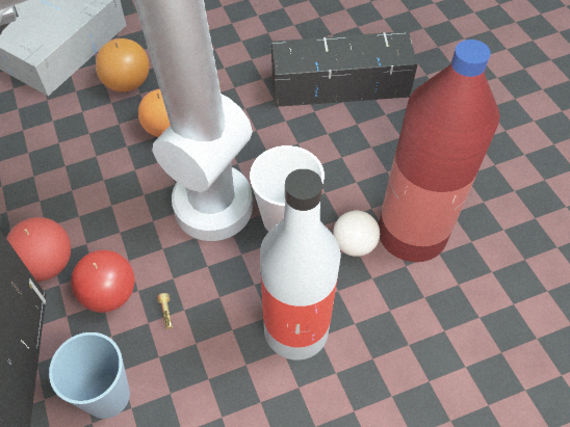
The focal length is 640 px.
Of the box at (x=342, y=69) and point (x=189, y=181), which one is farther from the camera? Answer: The box at (x=342, y=69)
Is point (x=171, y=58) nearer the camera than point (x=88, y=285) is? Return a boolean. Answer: True
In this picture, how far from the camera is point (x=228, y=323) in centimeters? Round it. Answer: 77 cm
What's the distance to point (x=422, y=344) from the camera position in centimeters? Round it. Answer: 76 cm
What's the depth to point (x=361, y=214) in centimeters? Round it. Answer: 79 cm
